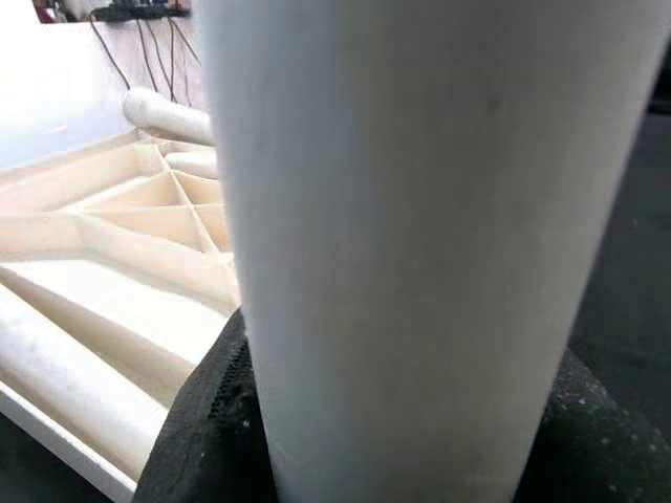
i need the depth for pixel column 220, row 335
Tell me briefly. Answer: The distance from the camera to pixel column 220, row 335 is 2.8 inches.
i need the depth for the leg at column 419, row 210
Tell me briefly. Answer: The distance from the camera to the leg at column 419, row 210 is 1.7 inches.
i need the depth for pixel column 586, row 438
Tell me briefly. Answer: The distance from the camera to pixel column 586, row 438 is 2.3 inches.
i need the depth for pixel column 482, row 219
Tell me briefly. Answer: The distance from the camera to pixel column 482, row 219 is 1.7 inches.
i need the depth for pixel column 331, row 137
Tell me briefly. Answer: The distance from the camera to pixel column 331, row 137 is 1.7 inches.
